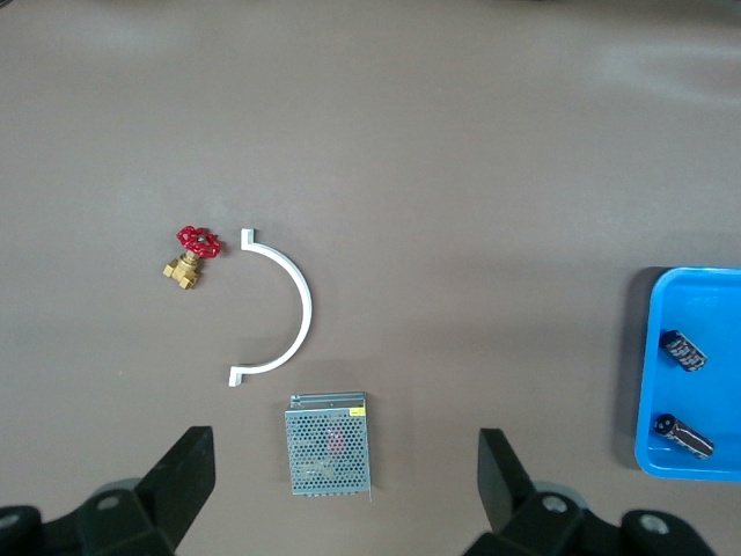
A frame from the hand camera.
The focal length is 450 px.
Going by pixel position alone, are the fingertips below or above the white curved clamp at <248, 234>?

The fingertips appear below the white curved clamp at <248, 234> in the image.

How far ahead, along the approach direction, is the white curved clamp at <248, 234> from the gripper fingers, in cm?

38.8 centimetres ahead.

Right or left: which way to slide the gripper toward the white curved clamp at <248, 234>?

Going by the photo, left.

